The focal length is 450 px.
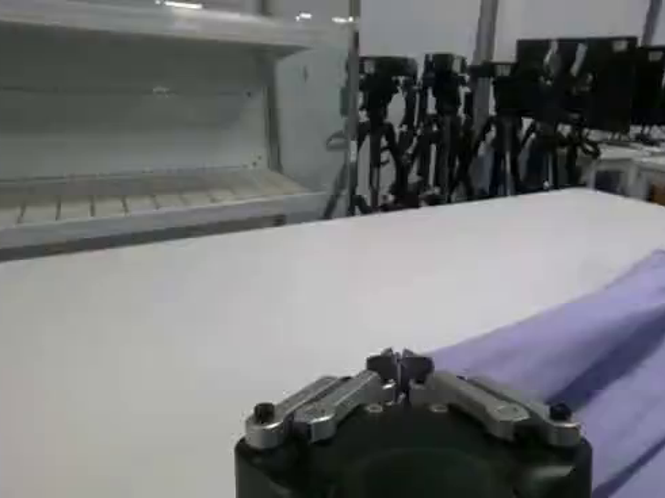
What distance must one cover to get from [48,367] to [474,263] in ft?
1.408

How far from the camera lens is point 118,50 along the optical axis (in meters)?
1.131

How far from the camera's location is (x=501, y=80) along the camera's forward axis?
4.777ft

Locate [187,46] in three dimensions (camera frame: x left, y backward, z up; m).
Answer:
(0.371, -1.193, 0.524)

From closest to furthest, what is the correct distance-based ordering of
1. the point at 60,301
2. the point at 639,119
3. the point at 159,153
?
the point at 60,301 < the point at 159,153 < the point at 639,119

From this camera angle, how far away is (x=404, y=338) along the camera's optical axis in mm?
370

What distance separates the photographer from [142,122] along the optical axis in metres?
1.199

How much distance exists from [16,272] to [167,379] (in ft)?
0.928

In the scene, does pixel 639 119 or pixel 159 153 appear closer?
pixel 159 153

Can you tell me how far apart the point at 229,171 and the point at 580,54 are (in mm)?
1478

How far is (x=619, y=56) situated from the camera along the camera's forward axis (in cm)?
159.7

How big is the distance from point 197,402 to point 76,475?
74 millimetres

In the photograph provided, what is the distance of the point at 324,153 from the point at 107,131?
1.912 ft

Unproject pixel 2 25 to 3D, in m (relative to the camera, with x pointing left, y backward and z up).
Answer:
(0.568, -0.829, 0.388)

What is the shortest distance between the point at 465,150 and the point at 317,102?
1.976 feet

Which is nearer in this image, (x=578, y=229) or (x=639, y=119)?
(x=578, y=229)

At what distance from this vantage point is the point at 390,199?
1273 mm

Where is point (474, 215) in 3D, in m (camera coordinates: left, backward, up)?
(-0.235, -0.721, 0.055)

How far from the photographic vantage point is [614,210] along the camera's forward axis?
30.60 inches

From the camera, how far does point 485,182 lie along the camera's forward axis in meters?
1.679

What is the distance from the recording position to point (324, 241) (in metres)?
0.600

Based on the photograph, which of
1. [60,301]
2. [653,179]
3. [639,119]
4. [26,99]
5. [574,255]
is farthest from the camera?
[639,119]

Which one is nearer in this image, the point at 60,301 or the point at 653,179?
the point at 60,301
